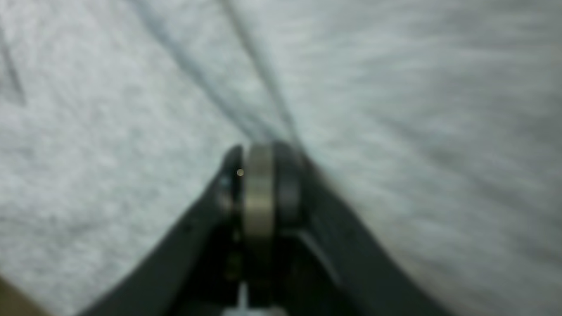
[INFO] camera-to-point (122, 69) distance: 6.1 in
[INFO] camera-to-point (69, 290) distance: 6.6 in
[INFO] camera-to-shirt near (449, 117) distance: 4.5 in
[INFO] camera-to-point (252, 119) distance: 5.4 in
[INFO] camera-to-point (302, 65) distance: 5.1 in
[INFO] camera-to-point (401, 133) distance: 4.7 in
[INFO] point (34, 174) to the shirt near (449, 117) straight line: 6.8 in
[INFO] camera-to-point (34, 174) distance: 6.8 in
